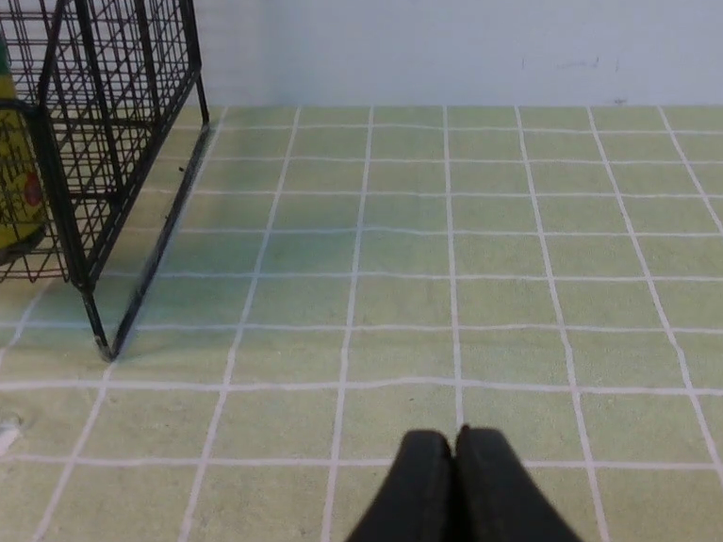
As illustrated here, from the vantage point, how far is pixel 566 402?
13.97 inches

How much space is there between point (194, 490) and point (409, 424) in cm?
8.6

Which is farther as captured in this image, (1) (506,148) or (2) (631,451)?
(1) (506,148)

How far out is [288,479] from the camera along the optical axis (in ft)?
1.07

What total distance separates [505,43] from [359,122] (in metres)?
0.11

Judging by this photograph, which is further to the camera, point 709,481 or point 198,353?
point 198,353

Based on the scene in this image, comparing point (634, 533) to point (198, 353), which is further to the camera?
point (198, 353)

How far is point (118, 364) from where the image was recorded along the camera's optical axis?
38.0cm

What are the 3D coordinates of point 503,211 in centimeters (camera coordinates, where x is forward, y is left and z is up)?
(48.6, -8.2, 3.4)

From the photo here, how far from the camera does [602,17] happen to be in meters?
0.56

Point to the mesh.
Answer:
(51, 169)

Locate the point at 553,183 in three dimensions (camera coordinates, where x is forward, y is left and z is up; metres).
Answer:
(0.512, -0.117, 0.053)

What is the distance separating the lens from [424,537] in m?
0.09

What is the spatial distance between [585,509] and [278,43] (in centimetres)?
38.7

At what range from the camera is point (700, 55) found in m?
0.58

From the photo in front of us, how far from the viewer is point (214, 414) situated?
0.35 m

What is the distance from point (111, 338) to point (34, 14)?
0.28m

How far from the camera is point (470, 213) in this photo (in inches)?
19.06

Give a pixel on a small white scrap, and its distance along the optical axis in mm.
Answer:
(1, 436), 346 mm
